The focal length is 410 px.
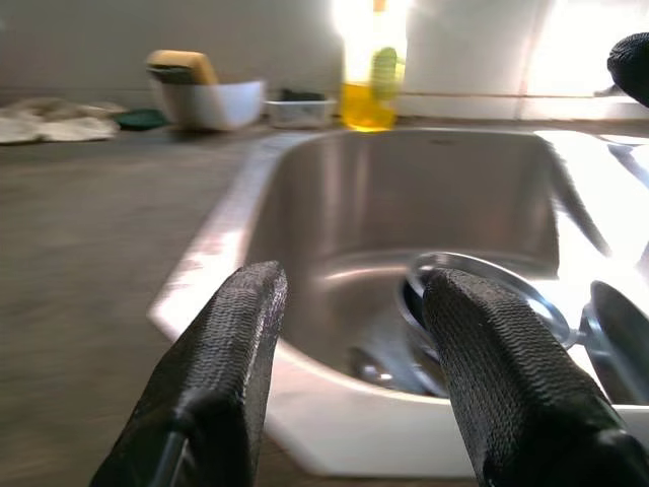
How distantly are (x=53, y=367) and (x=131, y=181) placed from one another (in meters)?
0.225

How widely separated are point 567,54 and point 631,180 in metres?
0.206

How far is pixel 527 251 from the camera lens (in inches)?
22.82

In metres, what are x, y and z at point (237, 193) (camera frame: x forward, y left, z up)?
(0.320, 0.069, 0.038)

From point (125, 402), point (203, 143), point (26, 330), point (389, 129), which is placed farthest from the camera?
point (389, 129)

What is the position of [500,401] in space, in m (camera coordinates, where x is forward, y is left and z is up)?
(0.064, -0.027, -0.025)

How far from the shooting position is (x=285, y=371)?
0.147 meters

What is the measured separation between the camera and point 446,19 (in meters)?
0.538

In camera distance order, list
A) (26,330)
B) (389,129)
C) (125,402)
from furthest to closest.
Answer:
(389,129) → (26,330) → (125,402)

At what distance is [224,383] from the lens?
0.193ft

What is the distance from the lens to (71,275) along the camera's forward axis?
21.3cm

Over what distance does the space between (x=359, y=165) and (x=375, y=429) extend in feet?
1.430

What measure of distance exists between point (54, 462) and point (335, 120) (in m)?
0.505

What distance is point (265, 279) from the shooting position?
0.087 m

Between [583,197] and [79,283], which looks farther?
[583,197]

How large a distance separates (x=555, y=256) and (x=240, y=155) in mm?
440

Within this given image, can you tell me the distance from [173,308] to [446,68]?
0.522 meters

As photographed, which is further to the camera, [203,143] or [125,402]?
[203,143]

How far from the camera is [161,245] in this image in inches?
9.59

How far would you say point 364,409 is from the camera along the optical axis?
0.133m

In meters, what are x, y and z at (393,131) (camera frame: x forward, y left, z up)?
(0.541, -0.088, 0.146)

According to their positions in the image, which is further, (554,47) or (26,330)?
(554,47)

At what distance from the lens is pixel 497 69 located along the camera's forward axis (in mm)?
567
